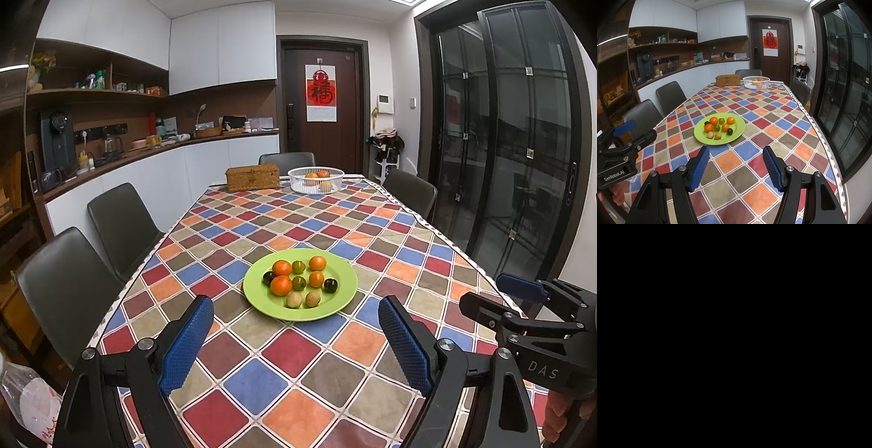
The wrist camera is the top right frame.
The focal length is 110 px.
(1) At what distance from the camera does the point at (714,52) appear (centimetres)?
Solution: 200.3
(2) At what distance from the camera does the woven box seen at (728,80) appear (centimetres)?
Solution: 103.3
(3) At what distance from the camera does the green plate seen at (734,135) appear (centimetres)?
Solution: 38.9
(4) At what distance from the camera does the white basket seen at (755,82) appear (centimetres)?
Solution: 85.4
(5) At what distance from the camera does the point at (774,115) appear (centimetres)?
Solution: 52.0
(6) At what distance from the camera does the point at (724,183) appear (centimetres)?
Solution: 24.9
